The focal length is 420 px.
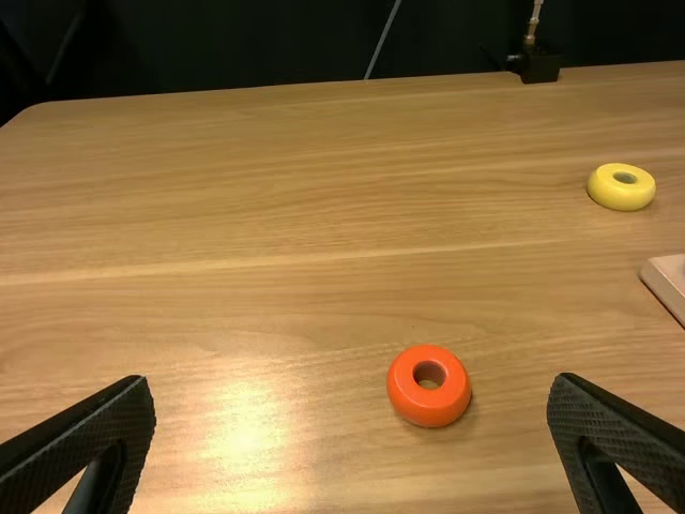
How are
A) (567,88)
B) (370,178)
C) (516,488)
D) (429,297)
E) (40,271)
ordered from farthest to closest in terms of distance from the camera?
(567,88) > (370,178) > (40,271) > (429,297) > (516,488)

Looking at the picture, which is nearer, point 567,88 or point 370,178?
point 370,178

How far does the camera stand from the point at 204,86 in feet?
2.083

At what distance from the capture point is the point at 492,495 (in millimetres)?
189

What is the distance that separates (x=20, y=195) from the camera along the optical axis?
0.397 m

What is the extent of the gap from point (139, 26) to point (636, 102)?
2.132 ft

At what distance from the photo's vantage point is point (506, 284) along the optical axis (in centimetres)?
28.5

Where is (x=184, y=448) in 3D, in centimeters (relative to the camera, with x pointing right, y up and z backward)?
(-8.2, -9.9, -21.2)

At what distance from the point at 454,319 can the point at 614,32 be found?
65.9 centimetres

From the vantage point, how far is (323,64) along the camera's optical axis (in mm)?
632

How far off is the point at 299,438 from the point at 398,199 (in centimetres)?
21.8

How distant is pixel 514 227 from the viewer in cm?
32.8

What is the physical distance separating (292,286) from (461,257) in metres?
0.124

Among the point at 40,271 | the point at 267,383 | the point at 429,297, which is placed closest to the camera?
the point at 267,383

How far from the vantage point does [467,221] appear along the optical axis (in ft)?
1.105

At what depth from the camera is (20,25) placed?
0.556 metres

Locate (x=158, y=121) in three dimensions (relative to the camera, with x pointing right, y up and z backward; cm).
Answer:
(-22.7, 16.2, -50.5)

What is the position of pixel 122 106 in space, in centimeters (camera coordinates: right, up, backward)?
(-29.3, 19.4, -54.3)

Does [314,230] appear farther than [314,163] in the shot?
No

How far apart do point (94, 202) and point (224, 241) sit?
0.147 metres

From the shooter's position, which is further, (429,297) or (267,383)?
(429,297)

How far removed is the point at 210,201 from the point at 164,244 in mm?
61

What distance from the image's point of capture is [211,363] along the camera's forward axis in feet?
0.816
